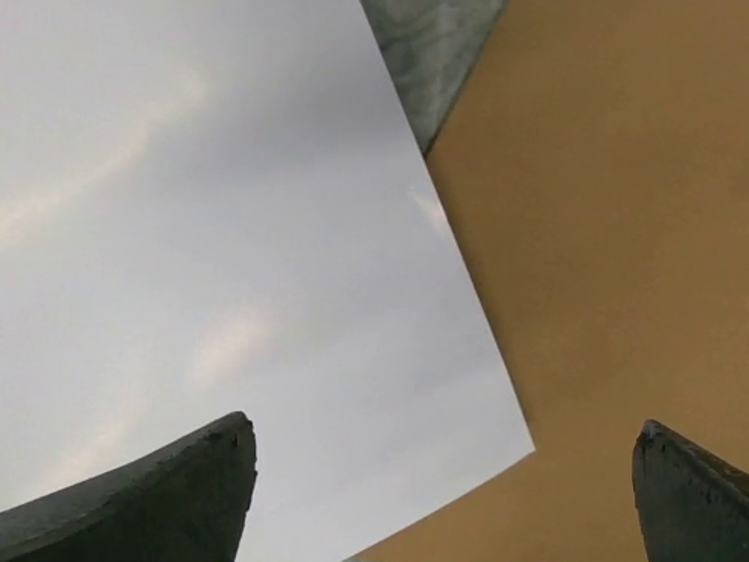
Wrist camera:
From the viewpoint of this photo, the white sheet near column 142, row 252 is 25.2 centimetres away.
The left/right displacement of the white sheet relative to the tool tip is 12.2 centimetres to the left.
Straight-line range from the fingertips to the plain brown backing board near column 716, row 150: 24.4 centimetres.
